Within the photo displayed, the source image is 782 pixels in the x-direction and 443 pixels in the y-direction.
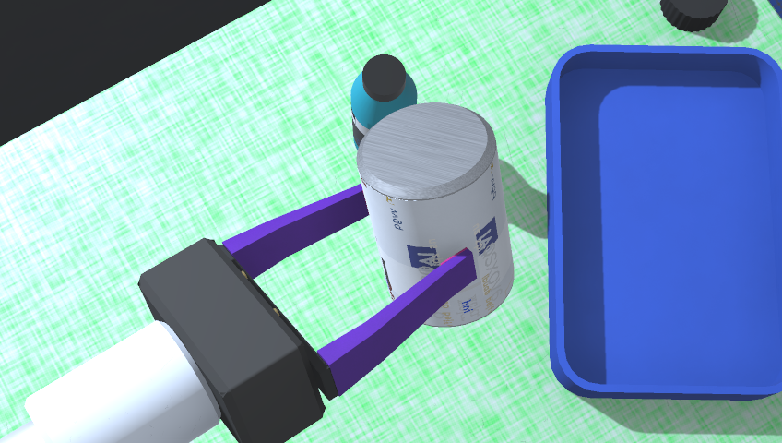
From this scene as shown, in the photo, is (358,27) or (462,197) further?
(358,27)

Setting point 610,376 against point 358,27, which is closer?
point 610,376

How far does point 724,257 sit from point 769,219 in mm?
48

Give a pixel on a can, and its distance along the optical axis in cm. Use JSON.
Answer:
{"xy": [438, 204], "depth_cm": 62.5}

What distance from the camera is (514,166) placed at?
97.0 centimetres

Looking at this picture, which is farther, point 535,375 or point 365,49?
point 365,49

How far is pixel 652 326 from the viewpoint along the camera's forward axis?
0.936m

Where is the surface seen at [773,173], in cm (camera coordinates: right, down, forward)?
(29.6, -3.8, 95.7)

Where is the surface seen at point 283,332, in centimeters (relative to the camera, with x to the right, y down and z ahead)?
(-5.3, 5.4, 60.4)

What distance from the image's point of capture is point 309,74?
0.987 metres

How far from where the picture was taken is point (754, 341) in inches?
36.75

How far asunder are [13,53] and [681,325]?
0.930m

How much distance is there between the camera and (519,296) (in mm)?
944

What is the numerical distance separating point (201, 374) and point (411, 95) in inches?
13.04

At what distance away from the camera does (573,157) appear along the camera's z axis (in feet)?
3.178

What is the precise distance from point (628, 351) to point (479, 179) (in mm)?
352

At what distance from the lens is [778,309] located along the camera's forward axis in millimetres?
938

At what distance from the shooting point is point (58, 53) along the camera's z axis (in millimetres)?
1563
